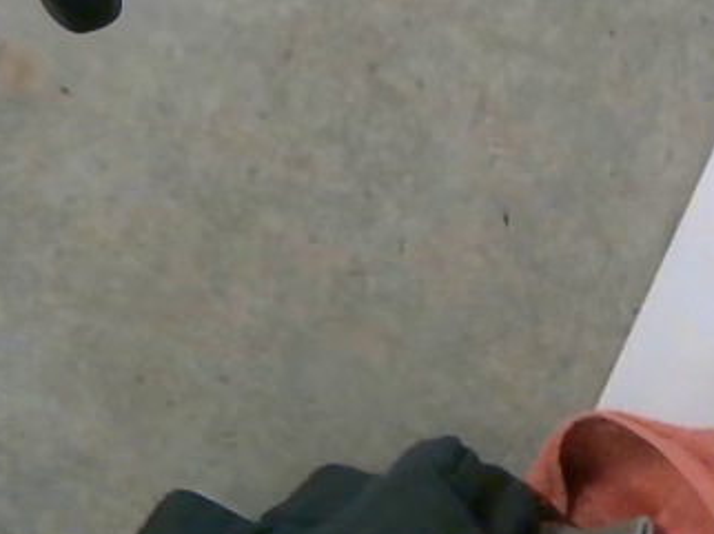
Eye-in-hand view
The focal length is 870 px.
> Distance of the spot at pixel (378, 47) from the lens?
0.519 m.
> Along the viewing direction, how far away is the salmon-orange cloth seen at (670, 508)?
0.317 m.
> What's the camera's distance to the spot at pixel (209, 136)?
0.528 m.
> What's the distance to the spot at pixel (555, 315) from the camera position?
0.537 m.
